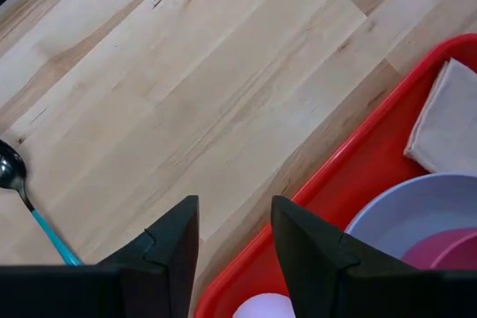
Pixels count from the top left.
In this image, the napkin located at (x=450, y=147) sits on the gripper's right.
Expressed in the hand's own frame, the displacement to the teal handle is 7 in to the left, 5 in down and 6 in forward.
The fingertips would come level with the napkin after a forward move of 7 in.
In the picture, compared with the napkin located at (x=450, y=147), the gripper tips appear lower.
